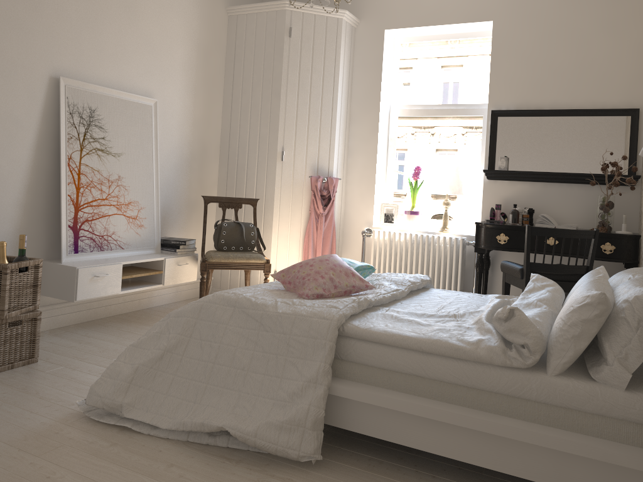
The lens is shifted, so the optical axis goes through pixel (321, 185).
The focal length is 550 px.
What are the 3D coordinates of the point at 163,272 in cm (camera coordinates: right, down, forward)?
(-113, 62, 396)

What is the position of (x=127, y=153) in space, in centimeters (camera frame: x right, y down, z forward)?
(-138, -23, 394)

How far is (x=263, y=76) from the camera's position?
4.82 meters

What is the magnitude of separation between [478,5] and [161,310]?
11.7 ft

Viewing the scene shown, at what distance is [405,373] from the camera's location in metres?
2.03

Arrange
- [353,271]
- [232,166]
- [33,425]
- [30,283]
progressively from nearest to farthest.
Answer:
[33,425]
[353,271]
[30,283]
[232,166]

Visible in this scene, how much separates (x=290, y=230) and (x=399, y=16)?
2.13 meters

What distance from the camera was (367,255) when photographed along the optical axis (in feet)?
16.4

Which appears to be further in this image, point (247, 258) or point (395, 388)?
point (247, 258)

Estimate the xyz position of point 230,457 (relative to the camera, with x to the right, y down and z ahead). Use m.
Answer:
(-0.33, 0.99, 2.02)

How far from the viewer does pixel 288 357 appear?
2128mm

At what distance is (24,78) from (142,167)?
1.02 metres

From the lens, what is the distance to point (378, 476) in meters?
1.95

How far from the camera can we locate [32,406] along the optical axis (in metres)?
2.35

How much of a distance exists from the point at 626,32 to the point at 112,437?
4.23 metres

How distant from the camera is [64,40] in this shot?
353 centimetres

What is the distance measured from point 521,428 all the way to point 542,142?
9.99 feet

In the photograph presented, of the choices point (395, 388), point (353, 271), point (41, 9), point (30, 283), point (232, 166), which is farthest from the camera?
point (232, 166)

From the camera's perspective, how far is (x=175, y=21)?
4.41 metres

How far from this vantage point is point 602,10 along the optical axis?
4209 millimetres

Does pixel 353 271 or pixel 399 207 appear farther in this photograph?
pixel 399 207

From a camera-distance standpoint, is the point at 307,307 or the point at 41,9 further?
the point at 41,9

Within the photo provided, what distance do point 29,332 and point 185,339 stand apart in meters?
1.07
